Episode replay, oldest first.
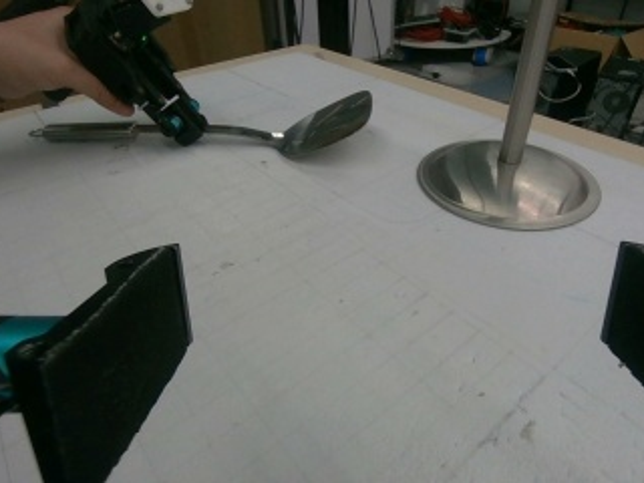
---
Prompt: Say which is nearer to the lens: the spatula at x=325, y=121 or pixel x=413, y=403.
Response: pixel x=413, y=403

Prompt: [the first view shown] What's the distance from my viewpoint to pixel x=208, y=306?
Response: 26.4 cm

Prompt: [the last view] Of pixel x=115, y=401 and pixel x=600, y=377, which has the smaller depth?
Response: pixel x=115, y=401

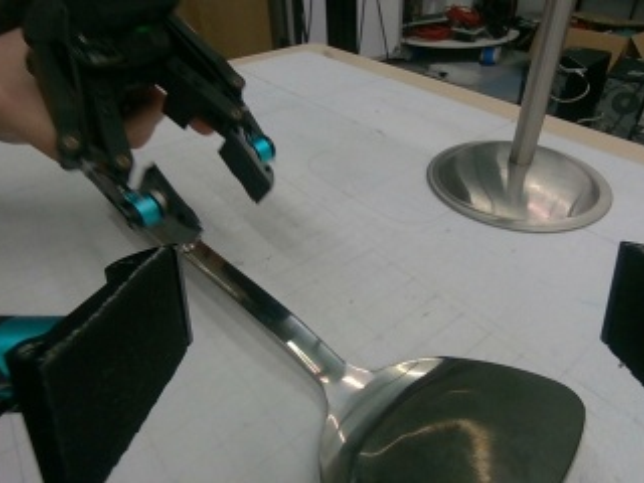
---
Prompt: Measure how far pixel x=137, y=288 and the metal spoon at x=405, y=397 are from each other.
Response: 16.0 cm

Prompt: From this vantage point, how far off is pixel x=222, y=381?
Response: 22.2 cm

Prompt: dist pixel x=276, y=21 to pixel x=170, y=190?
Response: 209.0 cm

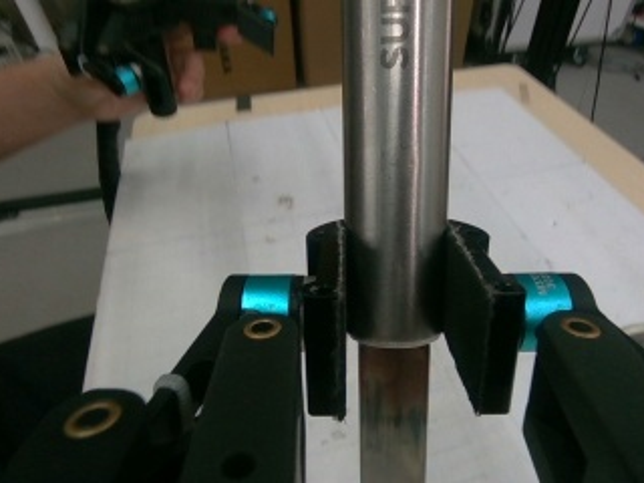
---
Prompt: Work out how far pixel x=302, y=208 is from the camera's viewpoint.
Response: 43.9 cm

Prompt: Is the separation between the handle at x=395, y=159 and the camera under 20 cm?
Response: yes

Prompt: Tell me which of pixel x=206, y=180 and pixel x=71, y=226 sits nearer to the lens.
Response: pixel x=206, y=180

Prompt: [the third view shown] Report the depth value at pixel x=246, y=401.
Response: 5.3 cm

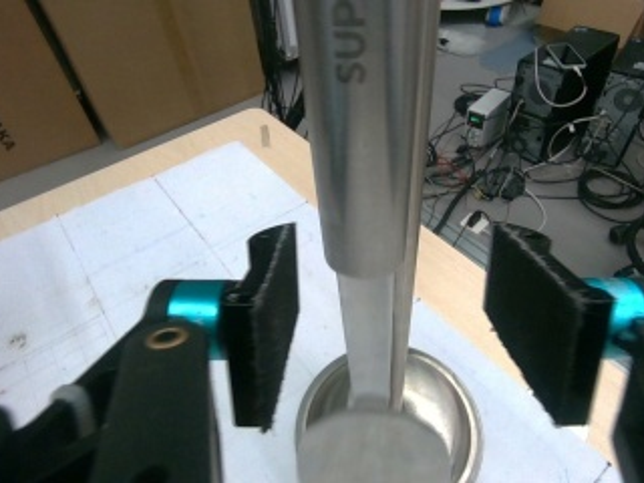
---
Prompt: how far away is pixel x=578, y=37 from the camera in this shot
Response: 144.8 cm

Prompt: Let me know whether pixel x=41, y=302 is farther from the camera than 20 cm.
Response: yes

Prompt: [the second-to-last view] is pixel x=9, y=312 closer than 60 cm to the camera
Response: no

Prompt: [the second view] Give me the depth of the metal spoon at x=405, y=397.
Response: 19.8 cm

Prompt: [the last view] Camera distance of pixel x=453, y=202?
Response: 149.5 cm

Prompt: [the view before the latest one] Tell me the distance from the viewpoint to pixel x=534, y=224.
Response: 40.4 cm

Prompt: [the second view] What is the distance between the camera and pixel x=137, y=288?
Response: 6.7 cm

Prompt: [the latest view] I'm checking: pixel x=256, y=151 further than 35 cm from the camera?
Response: yes

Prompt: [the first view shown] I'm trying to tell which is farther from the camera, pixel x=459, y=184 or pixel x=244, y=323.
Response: pixel x=459, y=184

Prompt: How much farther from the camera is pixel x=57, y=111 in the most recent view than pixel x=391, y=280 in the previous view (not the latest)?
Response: 168.9 cm

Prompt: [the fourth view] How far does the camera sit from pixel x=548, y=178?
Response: 155.5 cm

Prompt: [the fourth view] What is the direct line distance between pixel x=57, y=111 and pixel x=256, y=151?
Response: 151.1 cm

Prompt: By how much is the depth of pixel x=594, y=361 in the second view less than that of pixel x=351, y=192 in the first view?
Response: 14.4 cm

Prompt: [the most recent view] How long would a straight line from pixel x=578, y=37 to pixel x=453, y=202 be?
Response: 71.3 cm

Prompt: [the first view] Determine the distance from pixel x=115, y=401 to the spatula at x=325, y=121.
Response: 35.4 cm

